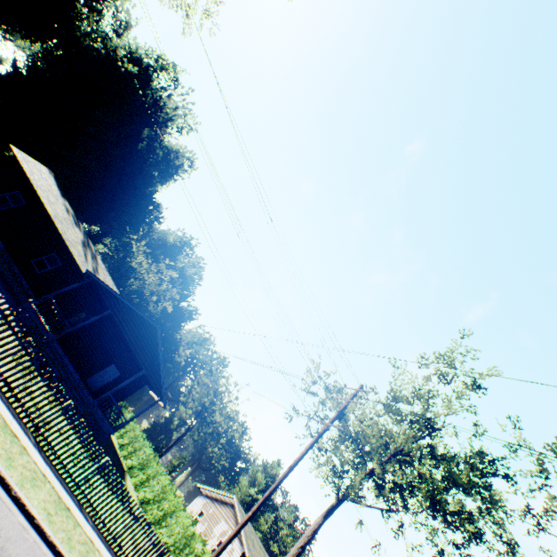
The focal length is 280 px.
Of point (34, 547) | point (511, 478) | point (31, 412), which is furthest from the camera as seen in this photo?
point (511, 478)

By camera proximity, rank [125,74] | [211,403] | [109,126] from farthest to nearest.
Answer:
1. [211,403]
2. [125,74]
3. [109,126]

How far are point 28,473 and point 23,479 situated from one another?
49 cm

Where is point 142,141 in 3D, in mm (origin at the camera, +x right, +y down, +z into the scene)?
(-21729, -21796, 45355)

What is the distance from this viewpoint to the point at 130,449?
28.4 meters

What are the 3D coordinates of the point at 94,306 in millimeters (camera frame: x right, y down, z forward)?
(-15174, 2273, 23459)

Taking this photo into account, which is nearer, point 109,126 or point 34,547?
point 34,547

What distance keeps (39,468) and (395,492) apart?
24.5 m

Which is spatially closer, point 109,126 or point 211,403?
point 109,126

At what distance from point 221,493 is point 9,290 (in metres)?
29.9

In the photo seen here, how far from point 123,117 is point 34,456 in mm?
54542

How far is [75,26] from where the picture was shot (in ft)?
163

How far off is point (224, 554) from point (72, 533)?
89.5 feet

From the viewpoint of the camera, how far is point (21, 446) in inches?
303

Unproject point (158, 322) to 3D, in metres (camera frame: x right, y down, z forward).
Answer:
(-26.59, 9.63, 62.91)

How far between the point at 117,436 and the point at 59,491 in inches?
1142

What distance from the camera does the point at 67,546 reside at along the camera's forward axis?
6936mm

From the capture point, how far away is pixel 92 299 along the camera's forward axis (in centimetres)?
2341

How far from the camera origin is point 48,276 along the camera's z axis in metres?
21.8

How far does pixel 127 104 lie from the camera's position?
46.0 metres

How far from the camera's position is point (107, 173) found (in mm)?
42970

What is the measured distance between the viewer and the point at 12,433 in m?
7.65

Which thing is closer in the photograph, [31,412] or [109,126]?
[31,412]
